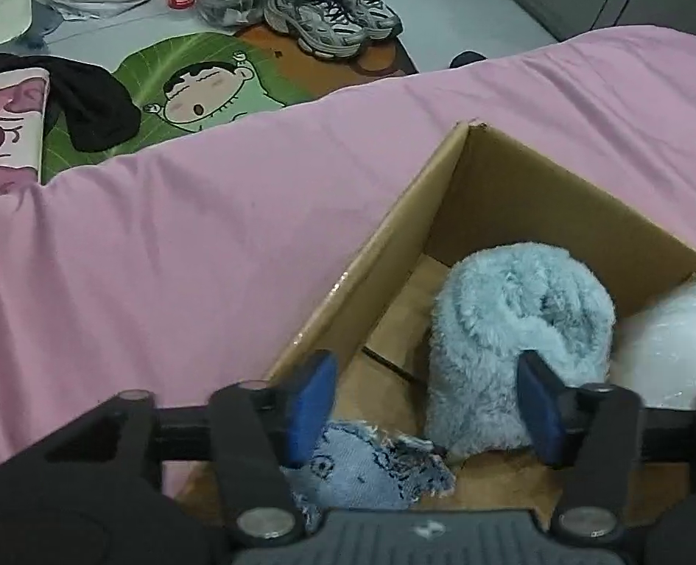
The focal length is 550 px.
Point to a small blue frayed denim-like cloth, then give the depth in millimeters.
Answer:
(359,465), 215 millimeters

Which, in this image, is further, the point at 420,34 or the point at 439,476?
the point at 420,34

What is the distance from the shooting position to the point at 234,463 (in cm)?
7.8

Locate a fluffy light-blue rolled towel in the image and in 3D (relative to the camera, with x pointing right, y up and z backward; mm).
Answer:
[518, 329], at (66, -19, -207)

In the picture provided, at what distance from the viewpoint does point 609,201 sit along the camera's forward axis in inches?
8.50

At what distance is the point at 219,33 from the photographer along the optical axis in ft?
3.52

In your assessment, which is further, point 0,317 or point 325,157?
point 325,157

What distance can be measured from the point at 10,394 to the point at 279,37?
105.1cm

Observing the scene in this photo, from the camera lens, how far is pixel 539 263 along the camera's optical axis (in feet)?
0.73

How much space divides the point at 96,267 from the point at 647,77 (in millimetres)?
484

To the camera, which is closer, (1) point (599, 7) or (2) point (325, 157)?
(2) point (325, 157)

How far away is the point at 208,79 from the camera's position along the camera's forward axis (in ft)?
3.28

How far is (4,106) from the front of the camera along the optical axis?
768 mm

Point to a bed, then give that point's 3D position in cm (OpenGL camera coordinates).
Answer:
[102,255], at (-13.1, 1.1, -26.9)

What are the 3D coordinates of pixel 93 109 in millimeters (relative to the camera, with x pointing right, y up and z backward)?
(-466, 294, -872)

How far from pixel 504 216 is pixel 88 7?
117.7 centimetres

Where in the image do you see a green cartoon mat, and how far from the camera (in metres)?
(197, 86), 0.990 metres

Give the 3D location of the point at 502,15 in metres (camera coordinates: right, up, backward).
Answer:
(0.412, 0.735, -1.335)

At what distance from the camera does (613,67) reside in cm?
43.4

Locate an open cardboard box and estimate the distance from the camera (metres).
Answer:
(507, 182), 0.238 metres

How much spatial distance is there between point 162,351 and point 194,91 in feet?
2.81

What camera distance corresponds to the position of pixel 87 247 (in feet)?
0.89
